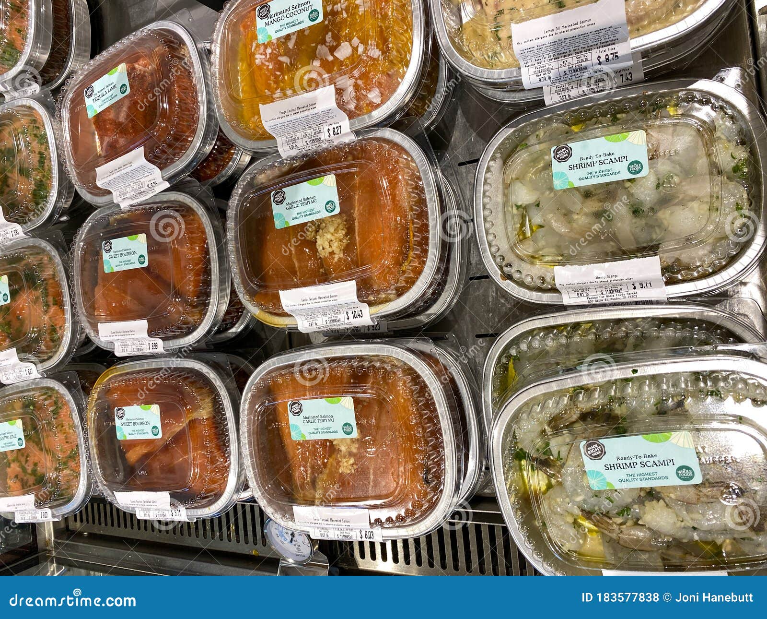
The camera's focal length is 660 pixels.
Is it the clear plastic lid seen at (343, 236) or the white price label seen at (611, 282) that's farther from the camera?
the clear plastic lid
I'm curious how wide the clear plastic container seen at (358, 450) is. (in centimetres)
about 16.4 cm
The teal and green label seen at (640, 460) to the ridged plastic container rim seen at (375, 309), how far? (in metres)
about 0.233 m
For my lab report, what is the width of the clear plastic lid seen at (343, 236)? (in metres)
about 0.181 m
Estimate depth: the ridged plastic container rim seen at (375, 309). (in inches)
about 21.9 in
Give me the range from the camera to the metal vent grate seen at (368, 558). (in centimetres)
about 67.3 cm
